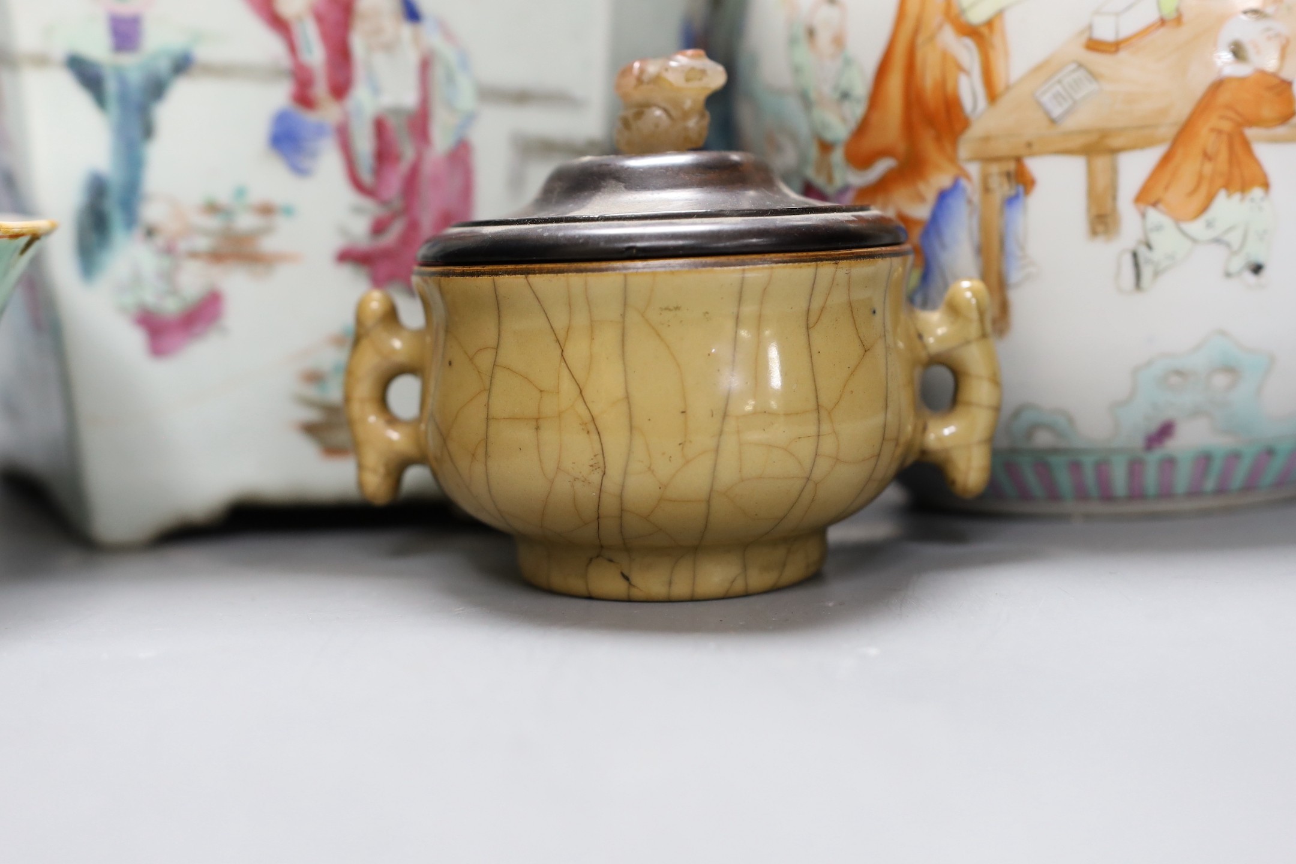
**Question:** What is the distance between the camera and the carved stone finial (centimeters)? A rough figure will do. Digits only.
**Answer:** 44

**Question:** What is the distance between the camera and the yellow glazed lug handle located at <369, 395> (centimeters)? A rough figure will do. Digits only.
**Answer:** 46

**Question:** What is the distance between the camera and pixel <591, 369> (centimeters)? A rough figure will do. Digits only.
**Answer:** 41

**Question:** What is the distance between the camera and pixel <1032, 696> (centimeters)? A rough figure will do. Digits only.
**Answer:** 37

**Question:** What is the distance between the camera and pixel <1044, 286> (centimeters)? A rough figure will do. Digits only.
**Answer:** 48

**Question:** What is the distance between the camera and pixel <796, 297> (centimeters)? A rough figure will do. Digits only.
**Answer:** 41

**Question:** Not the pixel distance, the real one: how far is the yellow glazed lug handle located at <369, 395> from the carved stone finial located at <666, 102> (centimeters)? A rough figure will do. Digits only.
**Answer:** 9

